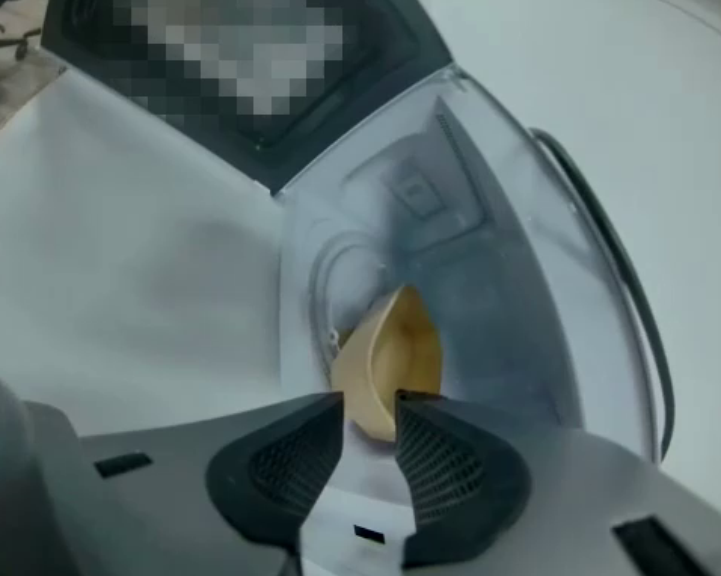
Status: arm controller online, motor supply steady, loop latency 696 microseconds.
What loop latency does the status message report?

696 microseconds

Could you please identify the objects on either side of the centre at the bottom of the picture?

They are the dark, textured fingers of a gripper.

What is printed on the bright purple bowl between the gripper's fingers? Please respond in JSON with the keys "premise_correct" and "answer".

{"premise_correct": false, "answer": "The bowl is not bright purple; it is a pale yellow or tan colour, and no printing is visible on it."}

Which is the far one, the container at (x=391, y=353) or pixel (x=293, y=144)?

Between the container at (x=391, y=353) and pixel (x=293, y=144), the one lying at greater depth is the container at (x=391, y=353).

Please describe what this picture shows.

A gripper with dark, textured fingers is positioned at a yellowish bowl inside an open, microwave-like appliance with a pale interior.

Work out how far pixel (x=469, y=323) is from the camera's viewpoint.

The camera sees pixel (x=469, y=323) at a depth of 38.8 cm.

